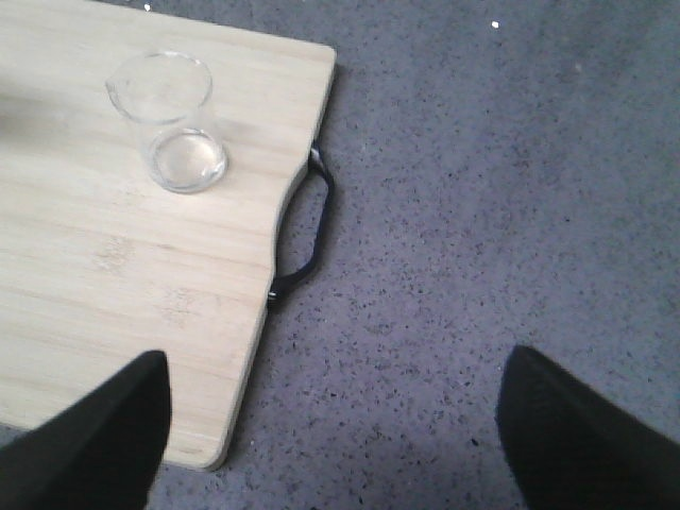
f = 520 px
Prompt: Looking at this photo, what's the depth of the spot at pixel x=413, y=459?
A. 41 cm
B. 67 cm
C. 25 cm
Response: C.

Prompt: Looking at this photo, what's the depth of the spot at pixel x=583, y=214?
A. 68 cm
B. 33 cm
Response: B.

Prompt: Looking at this photo, what's the depth of the spot at pixel x=47, y=316?
A. 39 cm
B. 11 cm
C. 17 cm
D. 25 cm
Response: D.

Prompt: Looking at this photo, what's the depth of the spot at pixel x=370, y=207?
A. 32 cm
B. 84 cm
C. 52 cm
Response: A.

Prompt: Looking at this photo, what's the depth of the spot at pixel x=24, y=132?
A. 138 cm
B. 14 cm
C. 65 cm
D. 31 cm
Response: D.

Prompt: Looking at this photo, what's the depth of the spot at pixel x=40, y=207?
A. 8 cm
B. 15 cm
C. 4 cm
D. 28 cm
Response: D.

